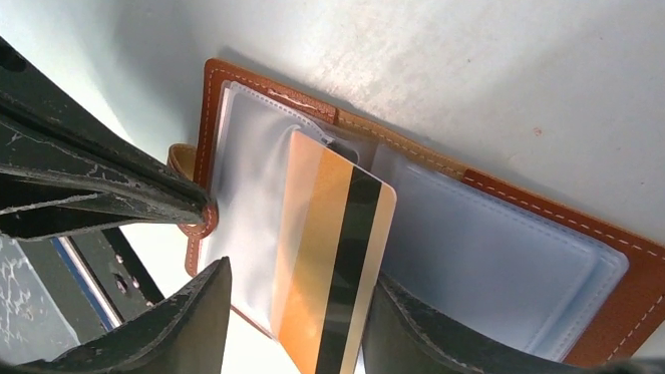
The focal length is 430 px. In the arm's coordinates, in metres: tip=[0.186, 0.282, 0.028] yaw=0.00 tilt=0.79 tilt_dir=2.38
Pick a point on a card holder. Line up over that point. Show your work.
Card holder: at (661, 277)
Going straight down, the gripper lands at: (292, 268)
Offset right in the image ≈ 0.097 m
Offset up in the image ≈ 0.021 m, after correcting for the viewing angle (in raw pixels, the point is below the landing spot)
Image right, in the arm's axes = (cos(yaw), sin(yaw)) = (cos(0.00), sin(0.00)) = (1.000, 0.000)
Image up, in the arm's axes = (-sin(yaw), cos(yaw)) = (0.000, 1.000)
Move = offset right × image right + offset up × image up = 0.097 × (1.000, 0.000) + 0.021 × (0.000, 1.000) = (0.097, 0.021) m
New position = tip + move = (0.186, 0.282) + (0.097, 0.021) = (0.283, 0.303) m
Distance to move = √(0.097² + 0.021²) = 0.099 m
Lined up before the move (within 0.02 m)? 0.099 ≥ 0.02, so no
